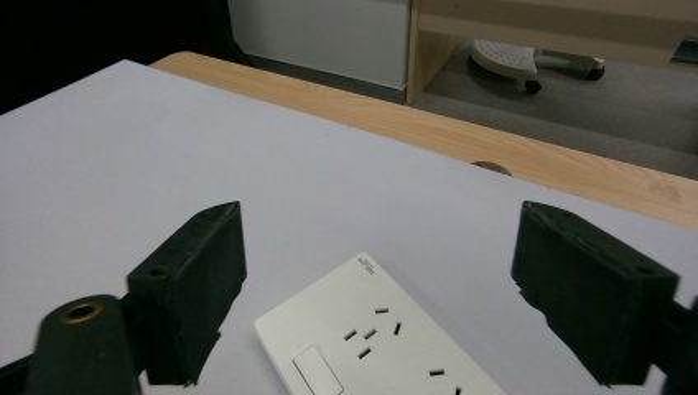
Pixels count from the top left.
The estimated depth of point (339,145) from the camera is 36.5 centimetres.
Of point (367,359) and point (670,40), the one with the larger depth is point (670,40).
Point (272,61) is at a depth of 170.4 centimetres.
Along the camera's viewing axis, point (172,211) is 30.9 centimetres out.
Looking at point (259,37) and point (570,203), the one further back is point (259,37).
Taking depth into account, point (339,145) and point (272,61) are 150.7 centimetres apart.
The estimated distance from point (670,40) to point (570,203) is 113.7 centimetres.
